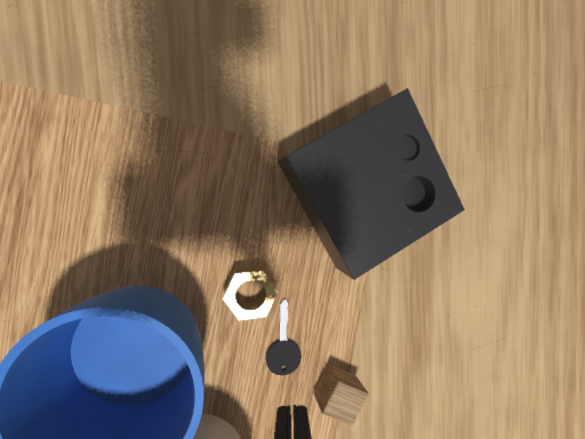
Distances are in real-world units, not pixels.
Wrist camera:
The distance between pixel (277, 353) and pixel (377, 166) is 15.2 centimetres.
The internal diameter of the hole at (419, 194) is 2.4 centimetres.
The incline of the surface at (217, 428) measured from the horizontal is 82°.
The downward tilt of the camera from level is 79°.
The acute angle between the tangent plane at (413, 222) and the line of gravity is 90°.
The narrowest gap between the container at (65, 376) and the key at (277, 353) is 4.7 centimetres.
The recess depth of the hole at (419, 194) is 1.2 centimetres.
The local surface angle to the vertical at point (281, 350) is 90°.
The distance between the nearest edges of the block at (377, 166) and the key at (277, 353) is 4.4 centimetres.
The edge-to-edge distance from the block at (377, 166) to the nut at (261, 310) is 4.6 centimetres.
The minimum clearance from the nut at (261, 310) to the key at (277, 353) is 0.9 centimetres.
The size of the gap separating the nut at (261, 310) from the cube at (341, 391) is 6.8 centimetres.
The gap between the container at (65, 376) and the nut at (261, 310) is 2.3 centimetres.
